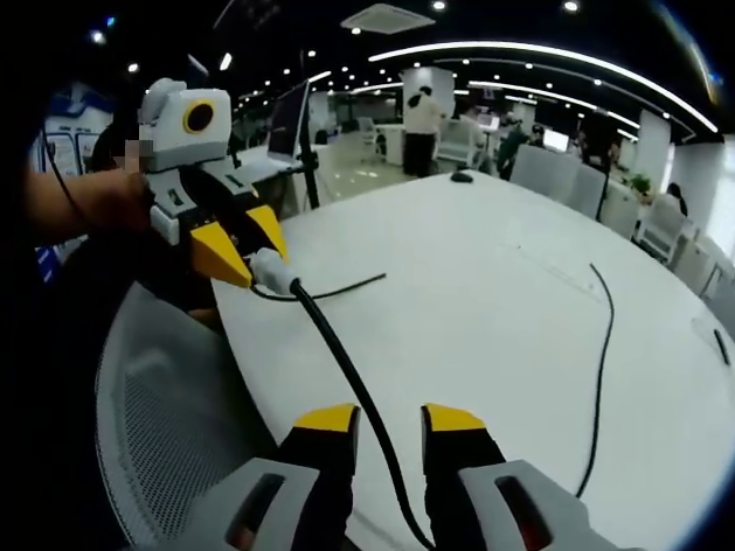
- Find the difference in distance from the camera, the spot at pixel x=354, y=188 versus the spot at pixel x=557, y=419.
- 302.9 cm
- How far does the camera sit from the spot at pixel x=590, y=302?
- 34.6 cm
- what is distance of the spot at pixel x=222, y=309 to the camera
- 39.4 cm
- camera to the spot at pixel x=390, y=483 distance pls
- 17.9 cm
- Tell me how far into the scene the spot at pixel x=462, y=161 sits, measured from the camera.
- 263.3 cm
